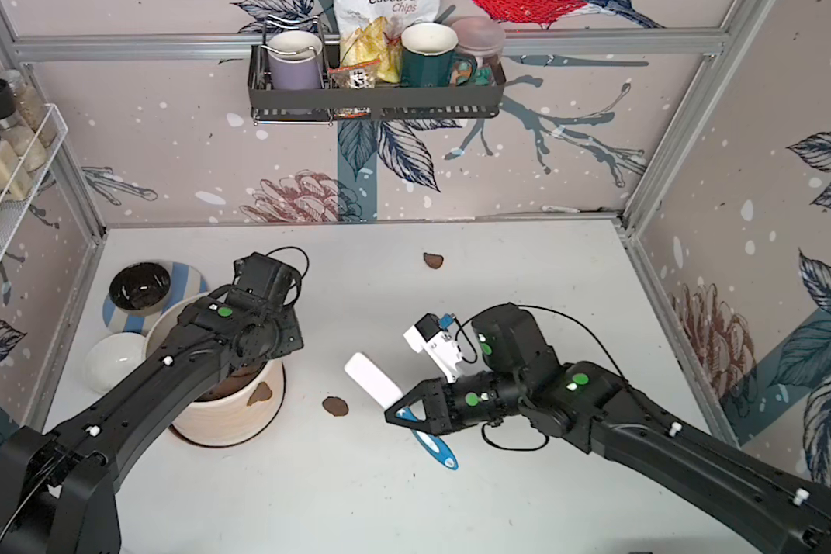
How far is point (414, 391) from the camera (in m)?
0.706
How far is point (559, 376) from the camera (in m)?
0.603
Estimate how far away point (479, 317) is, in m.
0.658
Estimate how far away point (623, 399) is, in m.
0.553
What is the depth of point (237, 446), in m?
0.892
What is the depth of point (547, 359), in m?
0.621
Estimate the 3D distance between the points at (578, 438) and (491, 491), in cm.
34.5
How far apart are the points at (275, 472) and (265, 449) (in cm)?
4.1
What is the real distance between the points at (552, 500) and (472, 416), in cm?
31.7
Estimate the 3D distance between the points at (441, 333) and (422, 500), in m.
0.309
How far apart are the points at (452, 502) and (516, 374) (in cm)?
34.7
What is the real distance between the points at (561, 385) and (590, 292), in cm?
59.4
